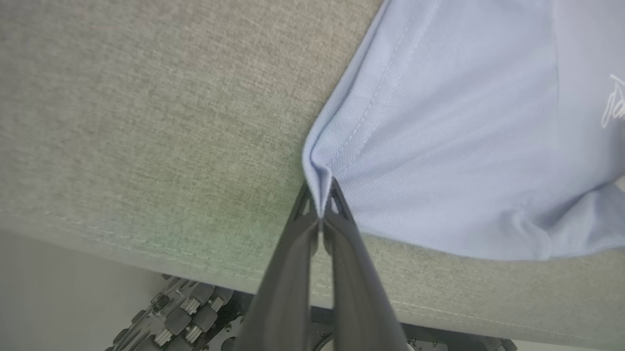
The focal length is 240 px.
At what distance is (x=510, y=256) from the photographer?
0.136 m

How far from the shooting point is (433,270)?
137 mm

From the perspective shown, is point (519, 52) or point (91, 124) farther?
point (519, 52)

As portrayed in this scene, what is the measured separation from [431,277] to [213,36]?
0.539 ft

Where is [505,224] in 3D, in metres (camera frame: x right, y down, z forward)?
(0.112, 0.034, 0.133)

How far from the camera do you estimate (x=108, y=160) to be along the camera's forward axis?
0.282 feet

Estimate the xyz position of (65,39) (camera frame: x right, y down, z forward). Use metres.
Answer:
(-0.086, -0.044, 0.078)

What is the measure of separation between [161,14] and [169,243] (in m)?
0.089

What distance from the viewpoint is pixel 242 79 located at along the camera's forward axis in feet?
0.304

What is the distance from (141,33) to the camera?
83 millimetres

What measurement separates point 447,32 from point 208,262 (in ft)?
0.486

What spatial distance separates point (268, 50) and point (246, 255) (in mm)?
87

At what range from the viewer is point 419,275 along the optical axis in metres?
0.136

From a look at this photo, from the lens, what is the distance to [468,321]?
15.1cm

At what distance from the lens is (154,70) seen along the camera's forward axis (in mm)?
86

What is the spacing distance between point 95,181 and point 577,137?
239 millimetres

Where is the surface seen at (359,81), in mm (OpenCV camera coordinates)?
(20, -35, 99)

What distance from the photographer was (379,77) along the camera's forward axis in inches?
3.98

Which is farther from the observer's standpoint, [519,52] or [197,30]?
[519,52]

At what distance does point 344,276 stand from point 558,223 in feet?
0.532
